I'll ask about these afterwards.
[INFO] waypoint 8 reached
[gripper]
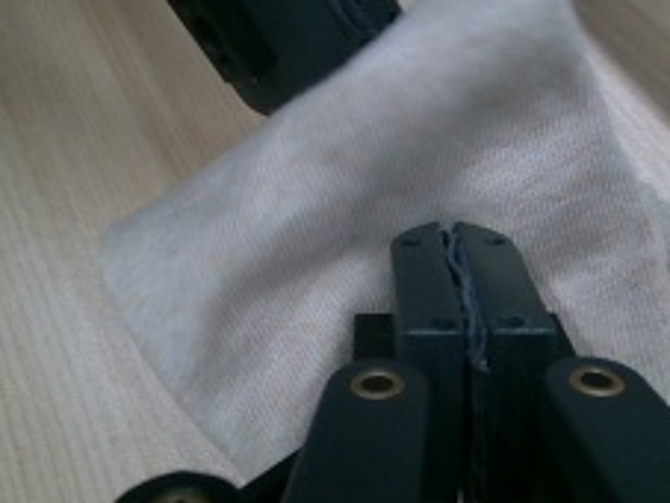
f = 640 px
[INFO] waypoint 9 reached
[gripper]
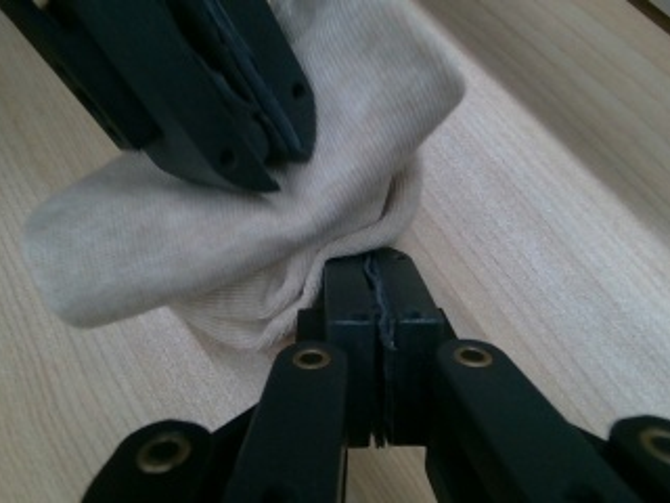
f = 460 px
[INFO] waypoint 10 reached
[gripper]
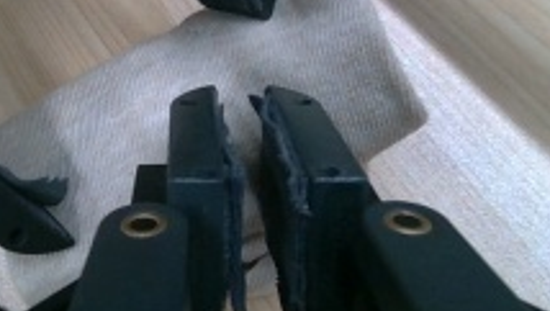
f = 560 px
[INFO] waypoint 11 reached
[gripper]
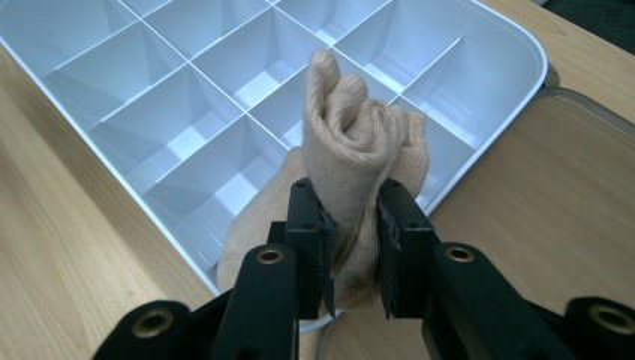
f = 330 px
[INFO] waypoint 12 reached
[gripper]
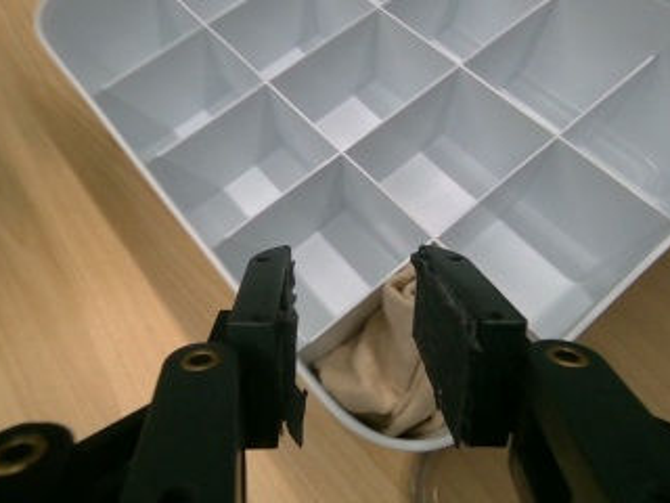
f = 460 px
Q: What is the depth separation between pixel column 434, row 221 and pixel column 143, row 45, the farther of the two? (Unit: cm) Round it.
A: 4 centimeters.
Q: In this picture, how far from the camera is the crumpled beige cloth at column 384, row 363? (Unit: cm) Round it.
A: 20 centimeters.
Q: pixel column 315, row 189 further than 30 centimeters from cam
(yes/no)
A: No.
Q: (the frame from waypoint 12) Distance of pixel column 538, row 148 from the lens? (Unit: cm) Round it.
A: 23 centimeters.
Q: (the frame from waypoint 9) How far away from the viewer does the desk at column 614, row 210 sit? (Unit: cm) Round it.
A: 11 centimeters.
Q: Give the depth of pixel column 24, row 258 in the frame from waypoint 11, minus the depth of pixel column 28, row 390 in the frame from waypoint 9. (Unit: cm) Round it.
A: 12 centimeters.
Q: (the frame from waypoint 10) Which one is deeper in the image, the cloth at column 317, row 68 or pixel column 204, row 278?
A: The cloth at column 317, row 68.
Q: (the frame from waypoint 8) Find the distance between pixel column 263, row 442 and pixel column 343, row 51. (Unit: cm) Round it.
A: 6 centimeters.
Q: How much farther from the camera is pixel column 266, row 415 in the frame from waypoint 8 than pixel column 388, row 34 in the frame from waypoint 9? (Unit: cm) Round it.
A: 3 centimeters.
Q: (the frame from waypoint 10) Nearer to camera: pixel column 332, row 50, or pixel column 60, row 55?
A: Pixel column 332, row 50.
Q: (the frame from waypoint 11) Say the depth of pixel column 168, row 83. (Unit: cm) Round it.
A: 22 centimeters.
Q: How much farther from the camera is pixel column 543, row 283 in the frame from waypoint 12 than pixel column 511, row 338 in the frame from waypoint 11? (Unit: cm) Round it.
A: 20 centimeters.
